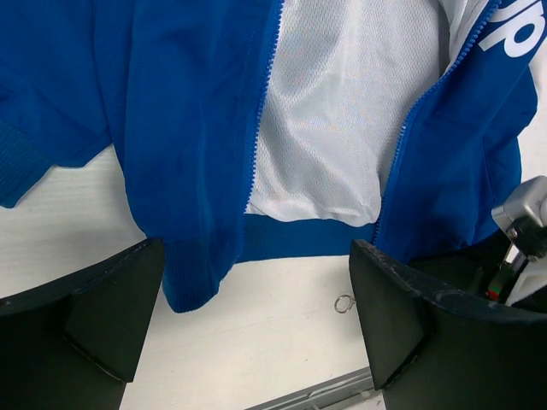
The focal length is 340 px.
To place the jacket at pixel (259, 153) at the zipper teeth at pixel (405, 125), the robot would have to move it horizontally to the right in the image.
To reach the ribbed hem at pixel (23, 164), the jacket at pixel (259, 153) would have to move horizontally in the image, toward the left.
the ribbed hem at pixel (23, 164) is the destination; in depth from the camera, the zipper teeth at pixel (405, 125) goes closer
